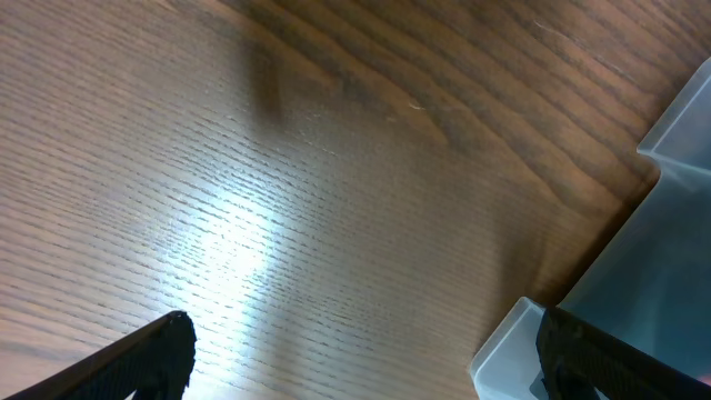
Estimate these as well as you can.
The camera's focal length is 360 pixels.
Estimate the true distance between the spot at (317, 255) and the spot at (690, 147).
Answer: 20.7 cm
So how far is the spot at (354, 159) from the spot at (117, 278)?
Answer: 13.4 cm
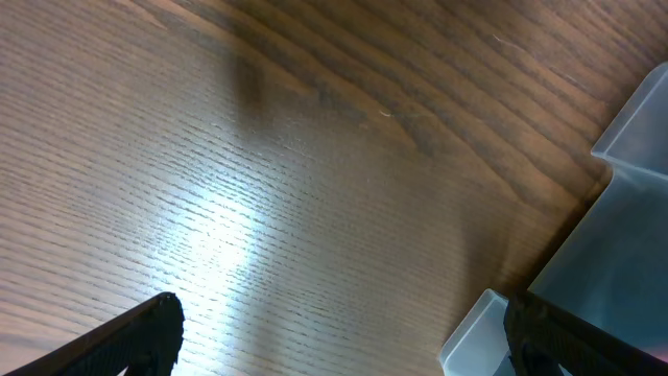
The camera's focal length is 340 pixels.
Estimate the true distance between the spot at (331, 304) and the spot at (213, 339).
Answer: 7.4 cm
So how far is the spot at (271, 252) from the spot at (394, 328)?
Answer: 9.6 cm
